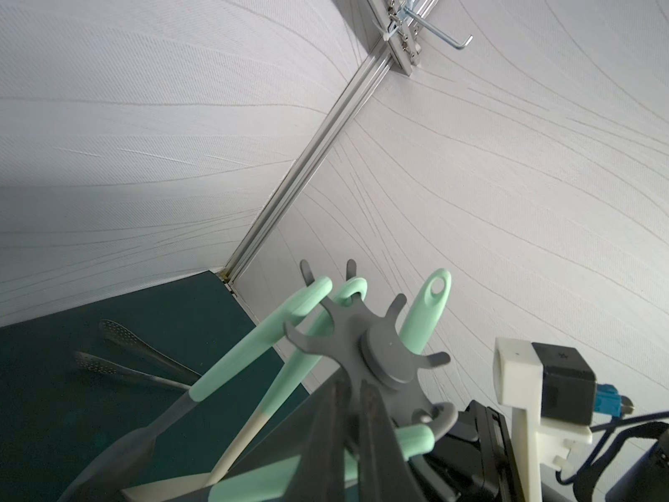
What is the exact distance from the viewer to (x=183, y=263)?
1.792ft

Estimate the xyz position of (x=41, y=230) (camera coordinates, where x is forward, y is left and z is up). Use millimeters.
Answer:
(319, 309, 20)

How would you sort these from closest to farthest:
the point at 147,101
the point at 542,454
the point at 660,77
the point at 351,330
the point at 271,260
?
the point at 351,330 → the point at 542,454 → the point at 147,101 → the point at 660,77 → the point at 271,260

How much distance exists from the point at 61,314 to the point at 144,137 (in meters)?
0.282

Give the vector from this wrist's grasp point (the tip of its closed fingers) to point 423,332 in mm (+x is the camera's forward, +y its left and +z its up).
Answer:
(65, -46, 4)

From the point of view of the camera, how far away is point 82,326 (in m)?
0.426

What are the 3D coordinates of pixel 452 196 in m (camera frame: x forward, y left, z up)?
(0.465, -0.203, 0.088)

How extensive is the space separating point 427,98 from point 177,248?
0.489 meters

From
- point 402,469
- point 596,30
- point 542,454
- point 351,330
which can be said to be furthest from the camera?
point 596,30

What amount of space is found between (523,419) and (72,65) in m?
0.395

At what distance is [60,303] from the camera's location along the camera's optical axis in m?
0.413

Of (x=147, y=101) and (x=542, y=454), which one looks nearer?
(x=542, y=454)

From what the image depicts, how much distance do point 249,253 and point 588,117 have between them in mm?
635

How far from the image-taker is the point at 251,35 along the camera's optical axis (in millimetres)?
310

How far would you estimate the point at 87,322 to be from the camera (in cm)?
43.4

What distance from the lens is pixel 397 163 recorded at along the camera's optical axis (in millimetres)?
500

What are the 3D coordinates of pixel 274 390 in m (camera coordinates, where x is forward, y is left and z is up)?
(0.146, 0.030, -0.066)

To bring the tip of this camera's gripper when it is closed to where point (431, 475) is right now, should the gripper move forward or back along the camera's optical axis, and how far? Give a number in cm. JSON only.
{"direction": "forward", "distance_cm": 7.9}

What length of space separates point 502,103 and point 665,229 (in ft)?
0.891

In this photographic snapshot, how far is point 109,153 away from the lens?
0.305m

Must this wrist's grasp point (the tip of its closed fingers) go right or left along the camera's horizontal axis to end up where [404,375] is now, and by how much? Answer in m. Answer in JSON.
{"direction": "right", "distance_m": 0.020}

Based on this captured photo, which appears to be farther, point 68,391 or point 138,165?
point 68,391

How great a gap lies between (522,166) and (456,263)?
174 millimetres

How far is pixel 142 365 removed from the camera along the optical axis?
17.14 inches

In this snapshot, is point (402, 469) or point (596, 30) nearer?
point (402, 469)

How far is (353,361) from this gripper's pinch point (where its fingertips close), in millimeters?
12

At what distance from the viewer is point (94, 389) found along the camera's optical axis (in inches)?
15.29
